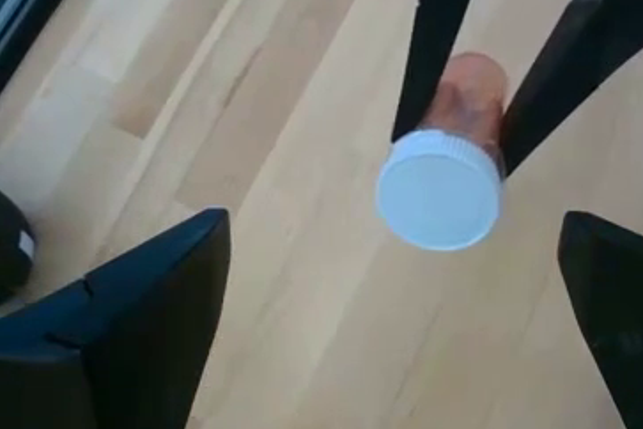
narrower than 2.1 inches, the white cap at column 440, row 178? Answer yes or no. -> Yes.
